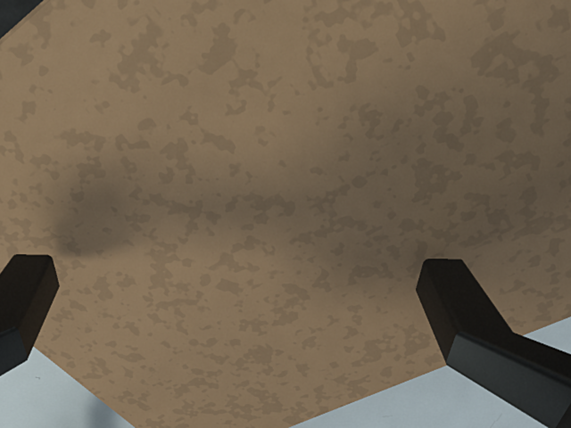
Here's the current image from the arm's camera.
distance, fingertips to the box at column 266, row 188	2.0 cm.
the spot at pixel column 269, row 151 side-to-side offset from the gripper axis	Right: 0.7 cm.
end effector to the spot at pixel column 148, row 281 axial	0.8 cm.
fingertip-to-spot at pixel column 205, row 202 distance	1.7 cm.
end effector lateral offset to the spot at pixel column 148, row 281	Left: 2.2 cm.
